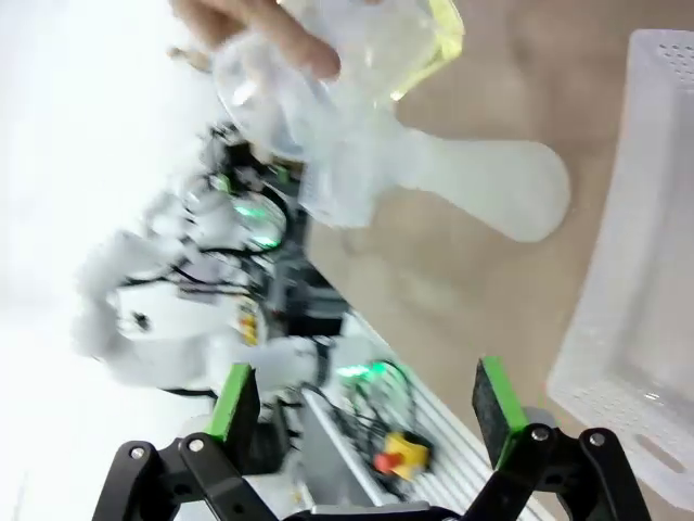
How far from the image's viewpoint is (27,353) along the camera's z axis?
3.012 m

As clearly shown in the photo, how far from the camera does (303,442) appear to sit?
122.4cm

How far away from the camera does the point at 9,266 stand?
131.04 inches

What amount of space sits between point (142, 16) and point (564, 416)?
459.7 centimetres

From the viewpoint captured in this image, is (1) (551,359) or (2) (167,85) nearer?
(1) (551,359)

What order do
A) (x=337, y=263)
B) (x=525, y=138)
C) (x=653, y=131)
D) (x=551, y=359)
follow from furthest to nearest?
(x=337, y=263) → (x=525, y=138) → (x=551, y=359) → (x=653, y=131)

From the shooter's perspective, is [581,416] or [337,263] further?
[337,263]

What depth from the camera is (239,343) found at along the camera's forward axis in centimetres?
84.1

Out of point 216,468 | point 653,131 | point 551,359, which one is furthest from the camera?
point 551,359

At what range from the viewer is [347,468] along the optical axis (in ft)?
3.004

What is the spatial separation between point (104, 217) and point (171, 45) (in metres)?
1.977

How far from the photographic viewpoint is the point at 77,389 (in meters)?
2.984

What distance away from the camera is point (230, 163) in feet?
2.240

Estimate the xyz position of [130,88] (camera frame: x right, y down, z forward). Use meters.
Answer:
(-2.266, -1.852, 3.360)

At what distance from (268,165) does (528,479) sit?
0.669m

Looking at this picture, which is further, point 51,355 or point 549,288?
point 51,355

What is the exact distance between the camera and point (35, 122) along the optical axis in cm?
301.3

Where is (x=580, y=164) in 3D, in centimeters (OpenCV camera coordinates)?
(22.5, -10.0, 32.9)

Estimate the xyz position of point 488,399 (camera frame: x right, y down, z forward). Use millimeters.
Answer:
(45, 43, 118)

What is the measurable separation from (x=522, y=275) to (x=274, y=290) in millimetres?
1682

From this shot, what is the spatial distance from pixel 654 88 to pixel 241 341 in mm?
858

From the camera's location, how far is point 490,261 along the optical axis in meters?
0.439

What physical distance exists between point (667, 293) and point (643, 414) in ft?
0.330
